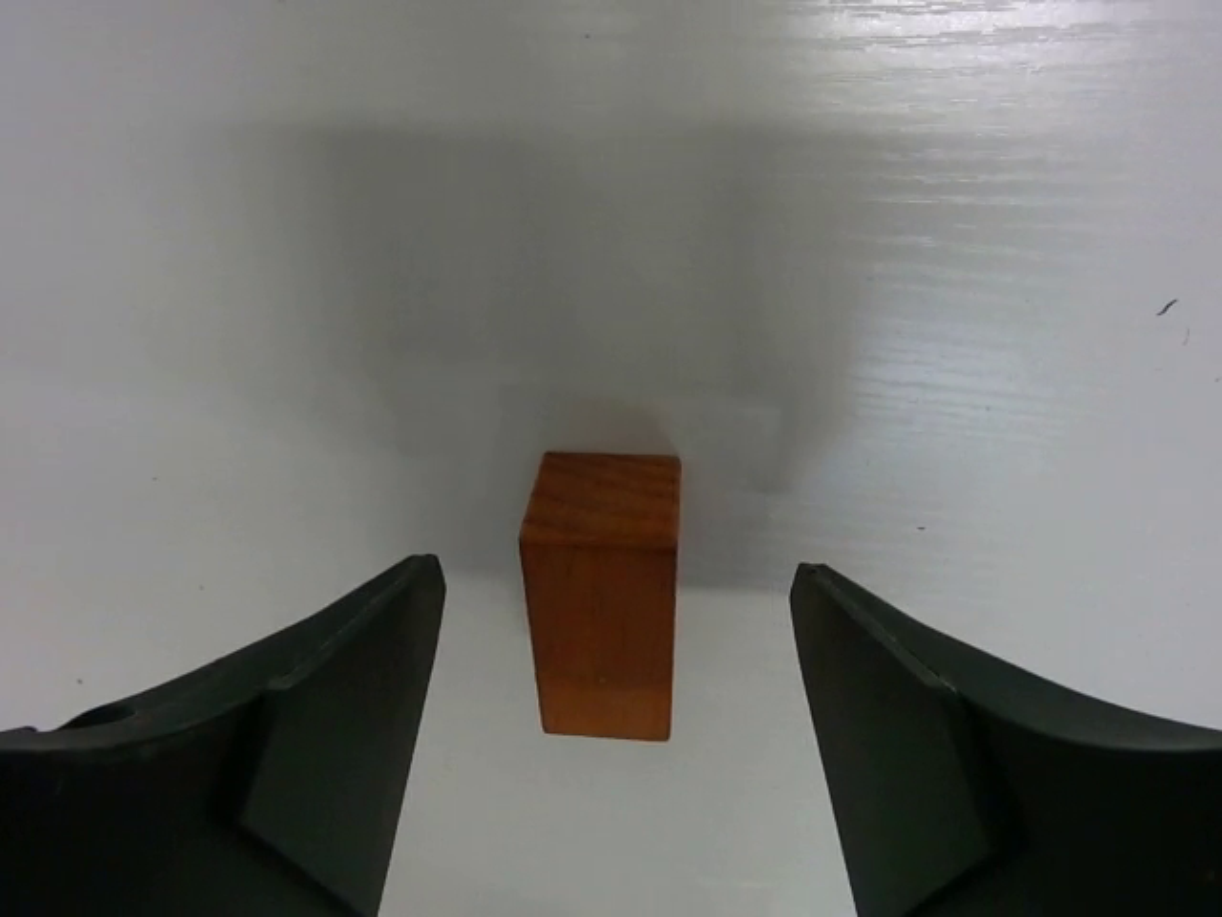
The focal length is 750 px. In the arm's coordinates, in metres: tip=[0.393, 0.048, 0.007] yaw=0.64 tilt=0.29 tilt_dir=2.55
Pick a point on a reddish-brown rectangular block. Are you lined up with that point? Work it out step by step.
Reddish-brown rectangular block: at (604, 589)
Going straight down, the gripper lands at: (610, 576)
Error right in the image ~ -0.001 m
Error up in the image ~ 0.002 m
Image right, in the arm's axes = (cos(yaw), sin(yaw)) = (cos(0.64), sin(0.64)) = (0.802, 0.597)
Image up, in the arm's axes = (-sin(yaw), cos(yaw)) = (-0.597, 0.802)
Move = error right * image right + error up * image up = -0.001 * (0.802, 0.597) + 0.002 * (-0.597, 0.802) = (-0.002, 0.001) m
New position = tip + move = (0.393, 0.048) + (-0.002, 0.001) = (0.391, 0.049) m
Length of the move = sqrt((-0.002)**2 + 0.001**2) = 0.002 m
Lined up (within 0.02 m)? 0.002 < 0.02, so yes
